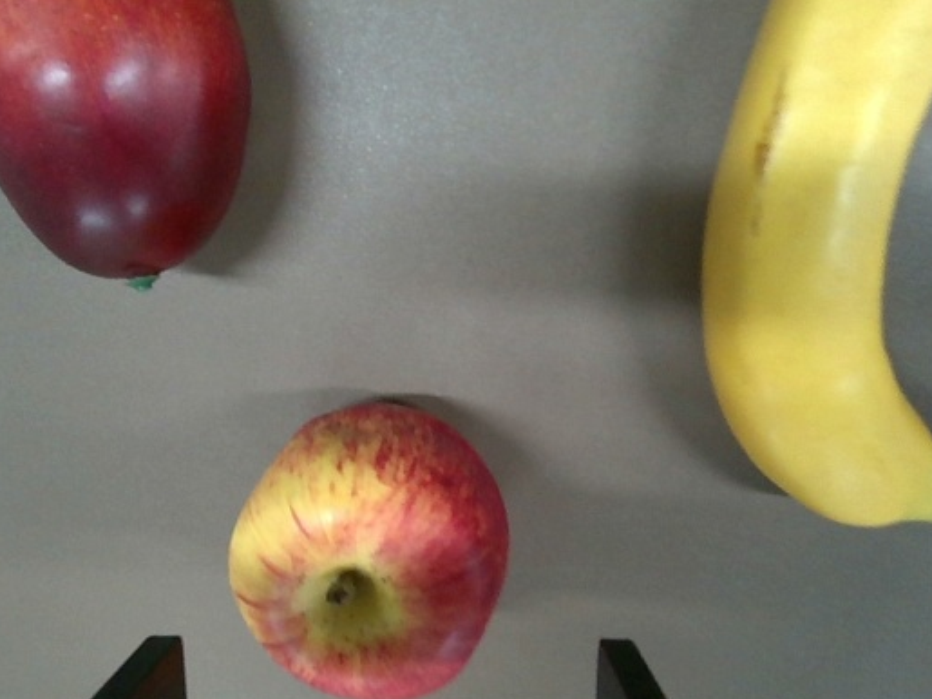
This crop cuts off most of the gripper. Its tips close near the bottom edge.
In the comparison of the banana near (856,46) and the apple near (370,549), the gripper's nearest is the apple.
